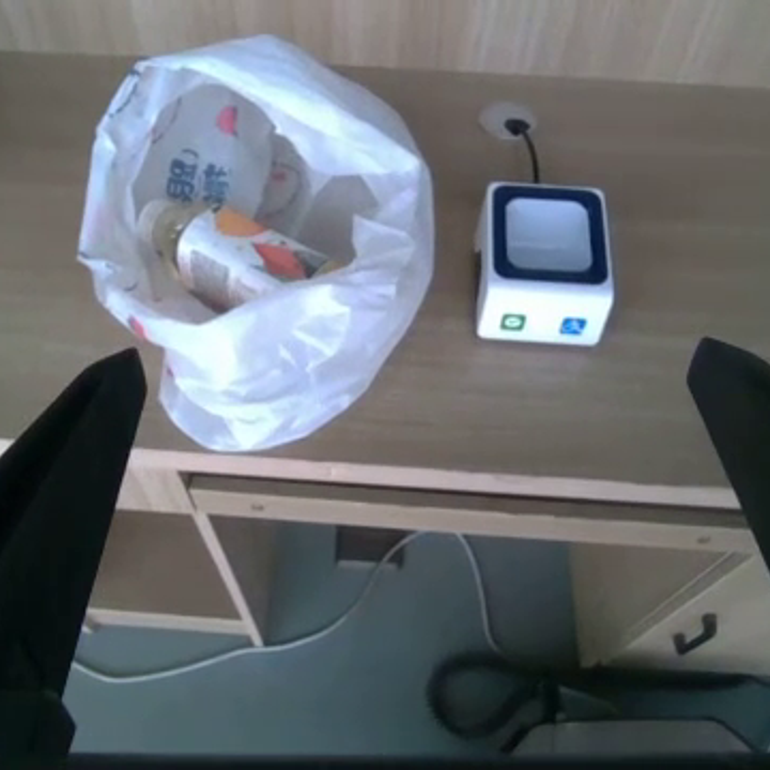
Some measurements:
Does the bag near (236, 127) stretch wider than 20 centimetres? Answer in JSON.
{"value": true}
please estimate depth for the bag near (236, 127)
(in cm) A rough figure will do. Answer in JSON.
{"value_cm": 60}
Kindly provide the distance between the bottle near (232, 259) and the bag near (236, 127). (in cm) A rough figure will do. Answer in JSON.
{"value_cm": 16}
